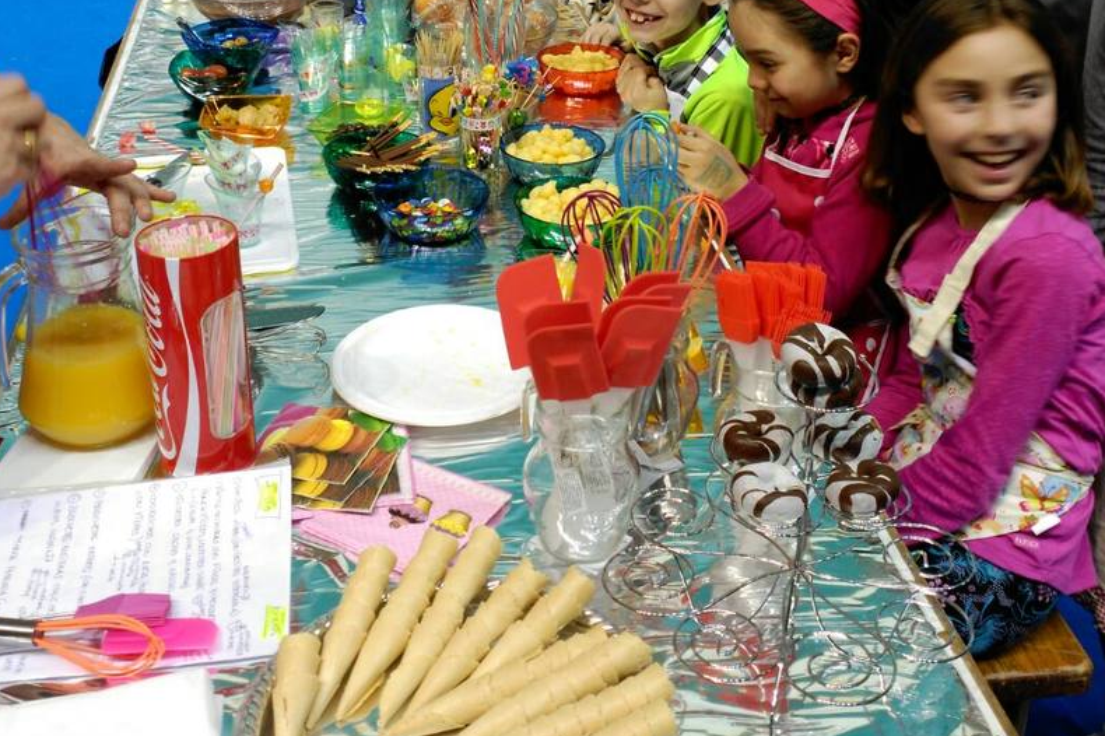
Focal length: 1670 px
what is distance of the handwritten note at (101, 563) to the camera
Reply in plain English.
I'd say 1.19 m.
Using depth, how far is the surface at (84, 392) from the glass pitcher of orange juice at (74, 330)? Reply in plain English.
About 0.05 m.
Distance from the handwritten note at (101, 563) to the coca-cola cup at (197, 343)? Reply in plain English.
roughly 0.17 m
